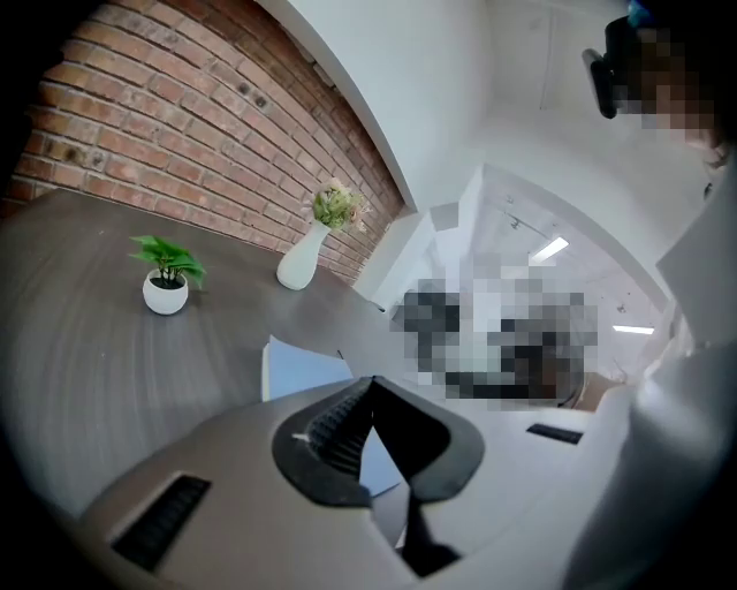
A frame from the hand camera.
### Is the spot at pixel x=337, y=225 further away from the camera than the spot at pixel x=264, y=300? Write 1 for yes and 0 for no.
1

### In terms of depth, which comes first from the camera: the spot at pixel x=281, y=363 or the spot at pixel x=357, y=279? Answer in a sentence.
The spot at pixel x=281, y=363 is the nearer one.

### Range to the spot at pixel x=508, y=201 in mm? Tell me briefly.
2364 millimetres, roughly.

### From the camera, how far is the spot at pixel x=390, y=297 in mm? Answer in a sentence.
The spot at pixel x=390, y=297 sits about 1570 millimetres away.

### Please report the distance between the lens and the spot at pixel x=232, y=264. In mm, please. Tell me briefly.
Roughly 370 millimetres.

